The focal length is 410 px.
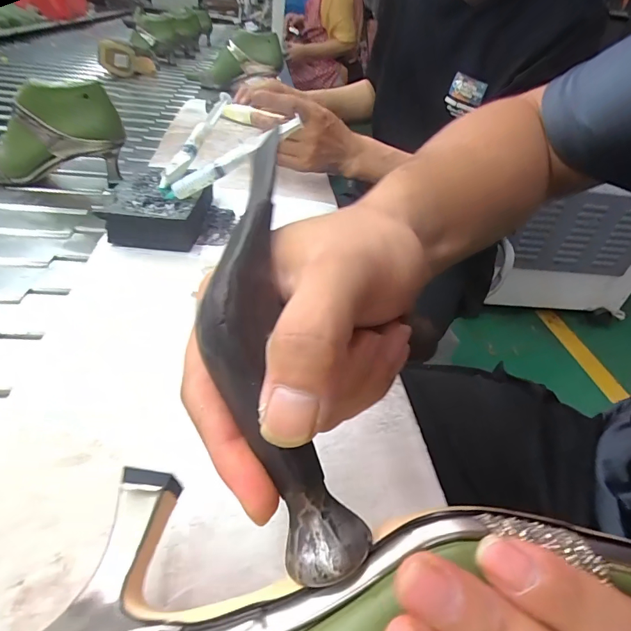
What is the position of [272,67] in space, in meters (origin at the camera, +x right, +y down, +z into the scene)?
(-0.105, -0.611, 1.013)

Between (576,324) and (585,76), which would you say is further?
(576,324)

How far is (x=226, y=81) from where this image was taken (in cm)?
103.7

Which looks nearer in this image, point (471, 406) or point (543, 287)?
point (471, 406)

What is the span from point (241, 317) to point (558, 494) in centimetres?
41.3

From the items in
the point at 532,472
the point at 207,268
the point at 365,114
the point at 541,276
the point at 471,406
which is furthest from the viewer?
the point at 541,276

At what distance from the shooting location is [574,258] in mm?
1531

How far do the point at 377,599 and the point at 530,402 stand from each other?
42.1cm

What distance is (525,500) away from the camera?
1.334 ft

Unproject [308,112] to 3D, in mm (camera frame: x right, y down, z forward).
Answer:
(-9, -249, 504)

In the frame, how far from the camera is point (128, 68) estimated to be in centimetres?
126.7

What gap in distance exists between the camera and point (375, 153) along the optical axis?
1.949 ft

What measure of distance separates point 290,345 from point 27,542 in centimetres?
16.8

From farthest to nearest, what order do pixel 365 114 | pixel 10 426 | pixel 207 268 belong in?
pixel 365 114, pixel 207 268, pixel 10 426

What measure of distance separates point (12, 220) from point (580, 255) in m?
1.70

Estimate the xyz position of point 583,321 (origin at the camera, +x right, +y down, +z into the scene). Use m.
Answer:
(1.106, 0.025, 1.699)

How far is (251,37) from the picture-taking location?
97.9 cm

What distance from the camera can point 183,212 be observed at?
1.263 feet

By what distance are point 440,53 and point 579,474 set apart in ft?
2.72

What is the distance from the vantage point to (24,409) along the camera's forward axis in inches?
11.63

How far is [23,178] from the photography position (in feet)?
1.90

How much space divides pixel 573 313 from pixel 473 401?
1512 mm

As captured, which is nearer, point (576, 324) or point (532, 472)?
point (532, 472)
